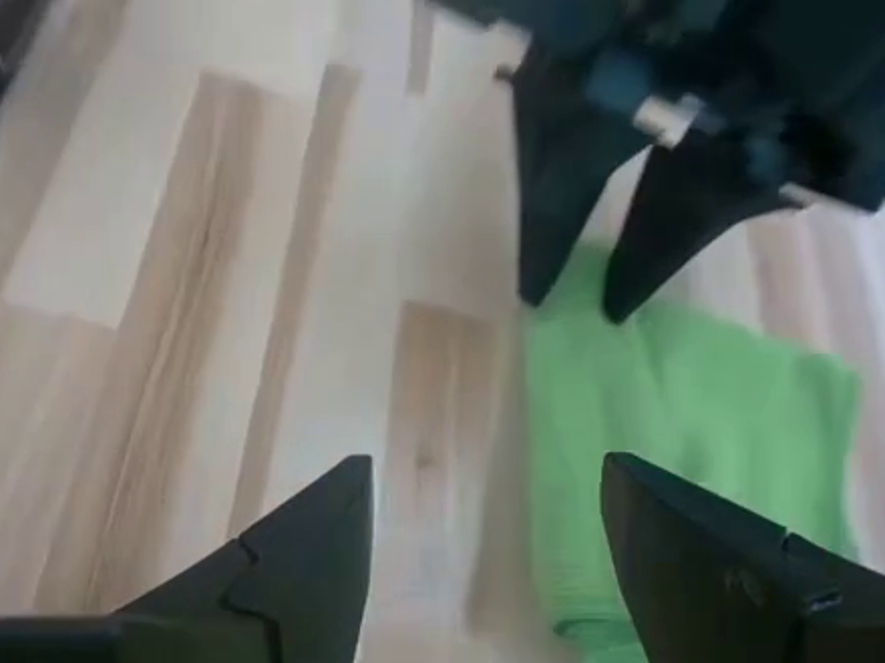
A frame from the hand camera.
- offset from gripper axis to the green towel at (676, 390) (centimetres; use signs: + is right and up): (9.4, -4.9)
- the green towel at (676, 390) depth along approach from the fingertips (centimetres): 15.3
